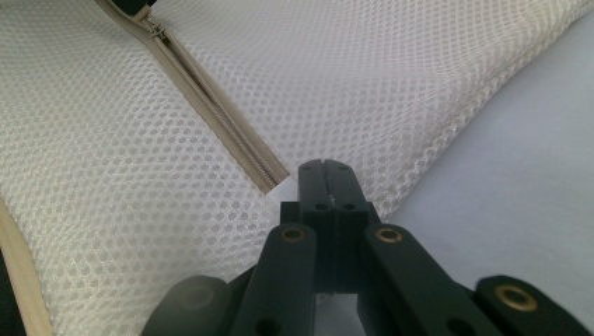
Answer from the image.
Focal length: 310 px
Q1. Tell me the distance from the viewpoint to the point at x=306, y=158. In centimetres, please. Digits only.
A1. 10.1

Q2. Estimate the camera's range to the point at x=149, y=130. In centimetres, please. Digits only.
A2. 10.6

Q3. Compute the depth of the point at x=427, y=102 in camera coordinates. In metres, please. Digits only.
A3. 0.106

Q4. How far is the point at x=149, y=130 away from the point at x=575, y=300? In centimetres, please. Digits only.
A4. 14.4

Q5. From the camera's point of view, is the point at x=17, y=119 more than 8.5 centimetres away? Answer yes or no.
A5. yes

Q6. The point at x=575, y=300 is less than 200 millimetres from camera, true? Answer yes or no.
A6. yes

